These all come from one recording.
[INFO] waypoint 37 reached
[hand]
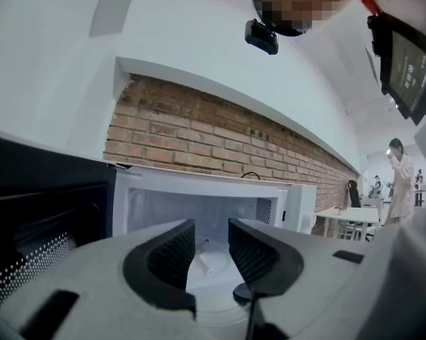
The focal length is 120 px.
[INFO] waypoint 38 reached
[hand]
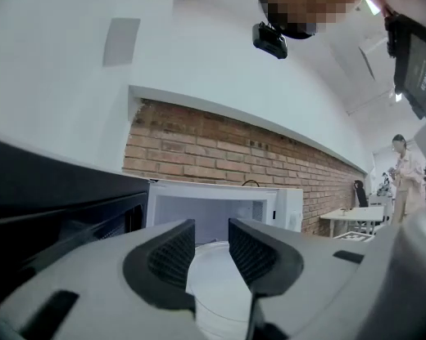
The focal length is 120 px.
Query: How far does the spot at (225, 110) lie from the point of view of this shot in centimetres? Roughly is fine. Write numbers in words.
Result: sixty-two centimetres
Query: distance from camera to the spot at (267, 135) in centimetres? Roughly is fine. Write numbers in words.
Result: eighty-five centimetres
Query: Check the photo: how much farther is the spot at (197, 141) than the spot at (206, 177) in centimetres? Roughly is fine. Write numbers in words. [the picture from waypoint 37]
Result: thirty-seven centimetres
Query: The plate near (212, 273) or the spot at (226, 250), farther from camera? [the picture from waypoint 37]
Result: the spot at (226, 250)
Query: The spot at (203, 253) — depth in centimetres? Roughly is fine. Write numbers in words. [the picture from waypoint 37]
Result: thirty centimetres
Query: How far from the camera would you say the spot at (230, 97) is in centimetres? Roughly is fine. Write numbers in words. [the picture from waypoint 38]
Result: fifty-nine centimetres
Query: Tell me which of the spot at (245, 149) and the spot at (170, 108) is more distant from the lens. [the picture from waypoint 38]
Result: the spot at (245, 149)
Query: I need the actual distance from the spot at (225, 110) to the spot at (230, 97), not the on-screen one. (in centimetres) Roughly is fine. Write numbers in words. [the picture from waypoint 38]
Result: eight centimetres
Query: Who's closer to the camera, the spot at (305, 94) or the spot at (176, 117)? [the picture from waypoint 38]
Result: the spot at (176, 117)
